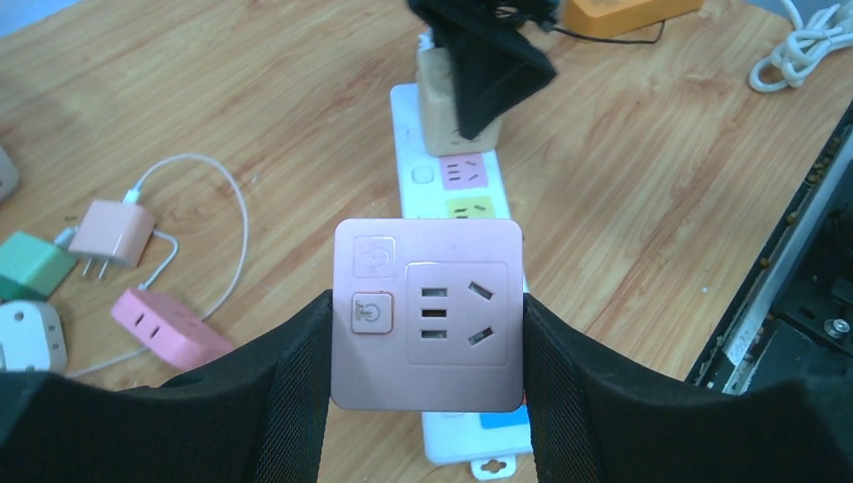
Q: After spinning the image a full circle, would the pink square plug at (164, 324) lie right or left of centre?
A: left
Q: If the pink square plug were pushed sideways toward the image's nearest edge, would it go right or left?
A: left
